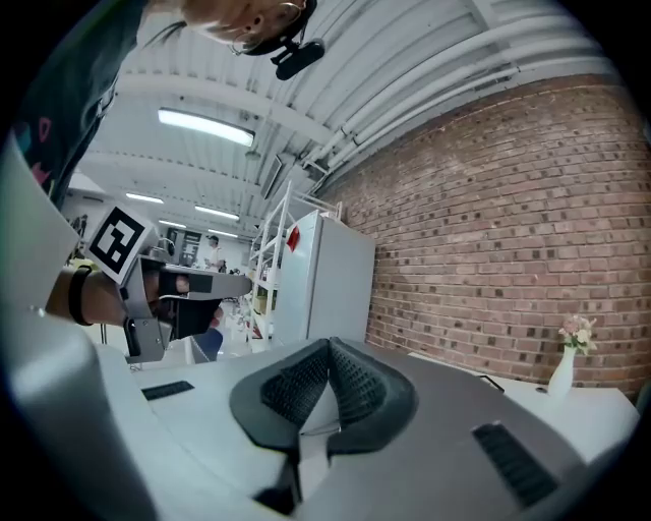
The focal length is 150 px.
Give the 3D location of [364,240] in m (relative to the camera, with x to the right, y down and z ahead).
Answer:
(0.276, -0.140, 1.144)

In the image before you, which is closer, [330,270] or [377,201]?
[330,270]

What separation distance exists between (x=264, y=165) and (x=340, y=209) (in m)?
1.926

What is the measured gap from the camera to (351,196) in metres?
1.772

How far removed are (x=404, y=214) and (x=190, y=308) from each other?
4.333 ft

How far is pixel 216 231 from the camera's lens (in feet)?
15.718

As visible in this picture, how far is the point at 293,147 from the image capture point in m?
2.071

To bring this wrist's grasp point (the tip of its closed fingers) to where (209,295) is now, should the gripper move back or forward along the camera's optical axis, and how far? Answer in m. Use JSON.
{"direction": "forward", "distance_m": 0.039}

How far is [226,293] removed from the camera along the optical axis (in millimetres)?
158

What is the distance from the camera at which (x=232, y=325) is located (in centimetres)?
239.8

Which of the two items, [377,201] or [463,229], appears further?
[377,201]

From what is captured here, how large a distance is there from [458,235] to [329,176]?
7.120 ft

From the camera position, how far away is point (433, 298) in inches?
32.54

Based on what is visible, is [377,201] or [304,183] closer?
[377,201]

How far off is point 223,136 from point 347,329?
2431mm

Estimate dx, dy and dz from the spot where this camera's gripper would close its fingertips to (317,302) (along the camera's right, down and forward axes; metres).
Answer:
(-0.054, 0.204, 0.782)

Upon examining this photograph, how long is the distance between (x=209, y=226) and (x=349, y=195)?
17.809 ft

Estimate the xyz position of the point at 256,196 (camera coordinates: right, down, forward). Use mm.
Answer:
(-1829, -1598, 3593)

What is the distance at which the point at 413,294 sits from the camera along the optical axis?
0.944 metres

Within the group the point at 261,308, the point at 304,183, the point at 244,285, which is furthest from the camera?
the point at 304,183

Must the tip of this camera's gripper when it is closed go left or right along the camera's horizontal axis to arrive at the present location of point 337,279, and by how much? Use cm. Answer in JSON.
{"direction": "right", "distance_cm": 6.5}

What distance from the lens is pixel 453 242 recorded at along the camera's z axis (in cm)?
78.9

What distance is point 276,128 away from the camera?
5.664ft

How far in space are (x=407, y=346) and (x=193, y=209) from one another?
248.39 inches

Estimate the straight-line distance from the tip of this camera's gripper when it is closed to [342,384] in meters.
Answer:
0.041

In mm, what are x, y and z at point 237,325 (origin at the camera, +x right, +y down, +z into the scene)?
(-1588, 1157, 2356)

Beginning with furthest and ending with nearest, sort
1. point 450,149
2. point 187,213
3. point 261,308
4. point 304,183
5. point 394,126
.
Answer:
point 187,213 → point 304,183 → point 261,308 → point 394,126 → point 450,149
